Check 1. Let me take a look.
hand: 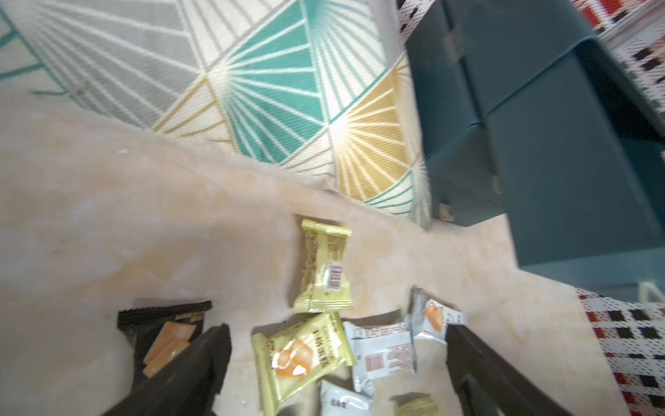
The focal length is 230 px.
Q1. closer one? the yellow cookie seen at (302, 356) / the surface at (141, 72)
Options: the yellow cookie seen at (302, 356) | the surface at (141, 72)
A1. the surface at (141, 72)

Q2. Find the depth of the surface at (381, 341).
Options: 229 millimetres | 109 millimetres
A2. 229 millimetres

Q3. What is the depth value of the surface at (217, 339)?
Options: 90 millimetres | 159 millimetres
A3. 90 millimetres

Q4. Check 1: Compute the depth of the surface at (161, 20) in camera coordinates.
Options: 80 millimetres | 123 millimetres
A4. 123 millimetres

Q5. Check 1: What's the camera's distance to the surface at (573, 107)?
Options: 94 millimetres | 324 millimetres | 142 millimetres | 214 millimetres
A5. 142 millimetres

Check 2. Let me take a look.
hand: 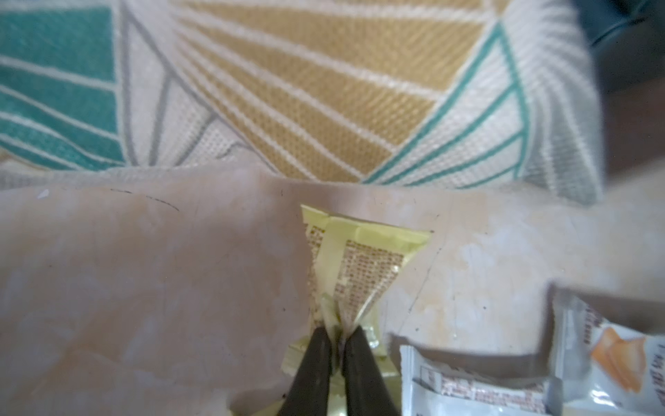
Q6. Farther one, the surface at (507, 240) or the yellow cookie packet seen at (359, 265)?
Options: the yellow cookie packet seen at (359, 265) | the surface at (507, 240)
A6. the surface at (507, 240)

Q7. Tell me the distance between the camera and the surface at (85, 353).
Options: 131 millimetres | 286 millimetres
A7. 131 millimetres

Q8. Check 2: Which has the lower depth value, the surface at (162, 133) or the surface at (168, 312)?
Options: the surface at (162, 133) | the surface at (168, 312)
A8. the surface at (162, 133)

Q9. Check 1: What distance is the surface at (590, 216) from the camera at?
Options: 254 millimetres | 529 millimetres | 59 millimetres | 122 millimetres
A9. 122 millimetres

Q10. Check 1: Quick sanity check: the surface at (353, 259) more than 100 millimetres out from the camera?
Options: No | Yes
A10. Yes

